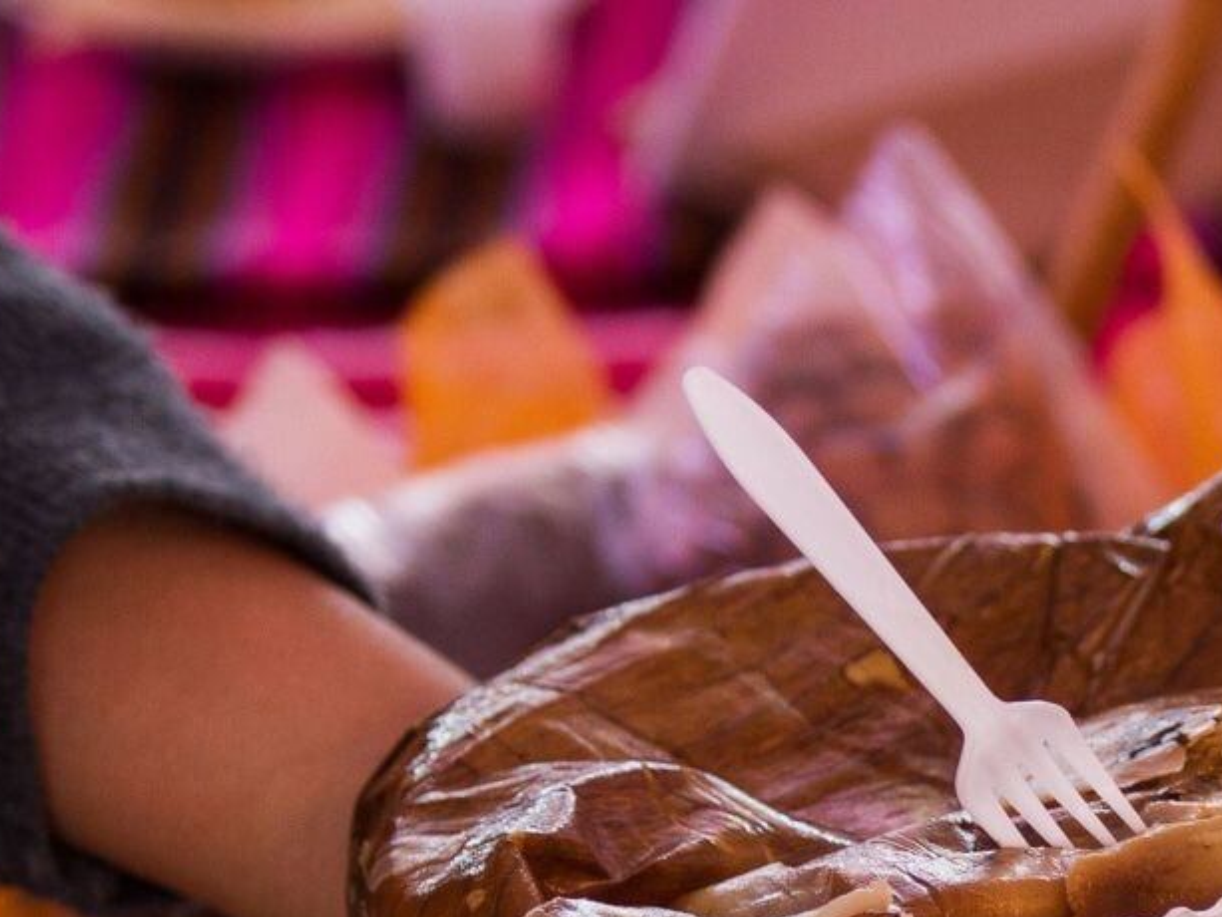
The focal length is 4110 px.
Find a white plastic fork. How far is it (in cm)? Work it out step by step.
Pixel: (916, 638)
Edge pixels: (690, 371), (1107, 844)
Span in the image = √((1107 - 690)² + (844 - 371)²) = 631 px
Physical span ≈ 12.8 cm
Distance from the camera = focal length × physical span / span in the image = 4110 × 12.8 / 631 = 83.4 cm
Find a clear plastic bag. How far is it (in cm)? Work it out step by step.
Pixel: (852, 395)
Edge pixels: (379, 583), (1061, 323)
Span in the image = √((1061 - 379)² + (583 - 323)²) = 730 px
Physical span ≈ 21.4 cm
Distance from the camera = focal length × physical span / span in the image = 4110 × 21.4 / 730 = 120.5 cm
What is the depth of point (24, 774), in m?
0.949
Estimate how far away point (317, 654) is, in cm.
96.1
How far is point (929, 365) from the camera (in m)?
1.257
